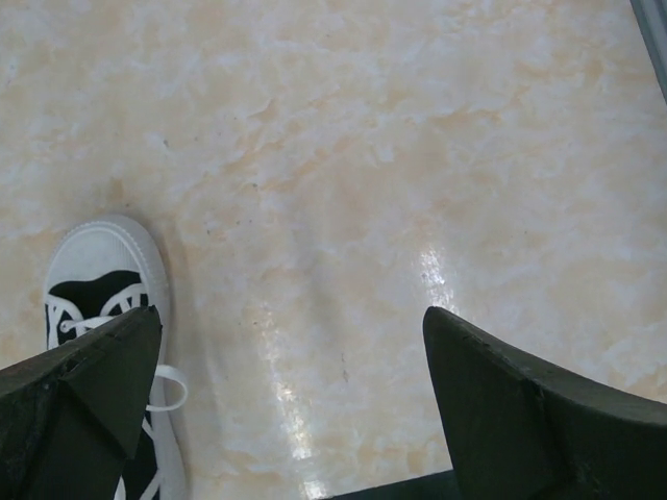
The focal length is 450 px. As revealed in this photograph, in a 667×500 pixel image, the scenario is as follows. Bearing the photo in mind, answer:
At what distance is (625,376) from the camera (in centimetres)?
34.0

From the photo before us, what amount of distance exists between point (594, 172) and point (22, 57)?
1.577 ft

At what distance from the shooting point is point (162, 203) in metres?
0.36

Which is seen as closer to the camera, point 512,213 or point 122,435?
point 122,435

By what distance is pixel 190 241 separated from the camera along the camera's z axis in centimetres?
35.7

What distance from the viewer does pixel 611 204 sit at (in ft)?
1.15

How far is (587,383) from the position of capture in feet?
0.28

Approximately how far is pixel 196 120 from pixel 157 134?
3.5cm

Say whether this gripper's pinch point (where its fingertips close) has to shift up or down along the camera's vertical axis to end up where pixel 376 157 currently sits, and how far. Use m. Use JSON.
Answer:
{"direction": "up", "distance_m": 0.094}

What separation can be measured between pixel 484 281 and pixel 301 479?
205mm

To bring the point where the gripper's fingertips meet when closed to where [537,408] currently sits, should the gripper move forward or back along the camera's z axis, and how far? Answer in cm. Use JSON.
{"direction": "back", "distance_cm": 6.7}

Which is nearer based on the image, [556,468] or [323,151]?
[556,468]

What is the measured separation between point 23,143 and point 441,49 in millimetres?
358

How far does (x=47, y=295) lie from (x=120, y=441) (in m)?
0.26

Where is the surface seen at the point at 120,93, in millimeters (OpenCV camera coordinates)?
(-180, -133, 367)

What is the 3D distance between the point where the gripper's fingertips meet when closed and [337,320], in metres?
0.20

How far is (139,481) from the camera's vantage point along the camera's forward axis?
0.28 meters

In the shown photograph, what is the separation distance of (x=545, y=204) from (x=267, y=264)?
216 millimetres

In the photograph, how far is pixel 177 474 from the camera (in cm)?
32.3

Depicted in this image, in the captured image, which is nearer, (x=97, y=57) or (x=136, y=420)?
(x=136, y=420)

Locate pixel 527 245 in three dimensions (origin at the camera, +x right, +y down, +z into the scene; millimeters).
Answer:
(145, -3, 349)

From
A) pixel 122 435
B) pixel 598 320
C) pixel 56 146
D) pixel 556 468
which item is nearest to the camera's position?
pixel 556 468

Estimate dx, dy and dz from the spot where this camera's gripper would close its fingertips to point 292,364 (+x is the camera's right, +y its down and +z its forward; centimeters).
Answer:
(-1.7, 6.7, 20.0)

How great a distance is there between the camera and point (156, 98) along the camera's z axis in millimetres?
366

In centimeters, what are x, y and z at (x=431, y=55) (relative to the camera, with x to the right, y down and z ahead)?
(7.7, -15.3, 36.1)

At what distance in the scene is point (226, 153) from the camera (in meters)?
0.36

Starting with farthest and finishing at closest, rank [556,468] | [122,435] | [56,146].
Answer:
[56,146]
[122,435]
[556,468]
